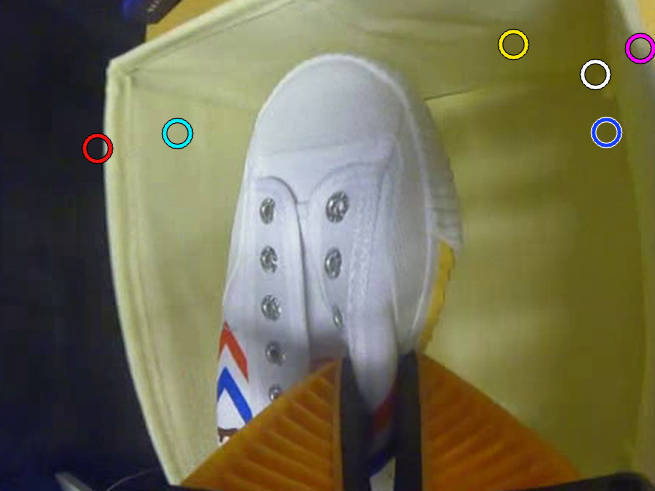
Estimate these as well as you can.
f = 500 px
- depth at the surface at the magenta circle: 9.3 cm
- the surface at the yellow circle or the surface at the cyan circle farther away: the surface at the cyan circle
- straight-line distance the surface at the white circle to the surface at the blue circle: 3.7 cm
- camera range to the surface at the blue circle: 23.4 cm
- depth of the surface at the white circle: 22.5 cm
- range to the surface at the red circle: 80.5 cm
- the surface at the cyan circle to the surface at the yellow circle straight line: 15.6 cm
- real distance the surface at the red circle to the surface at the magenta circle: 86.9 cm
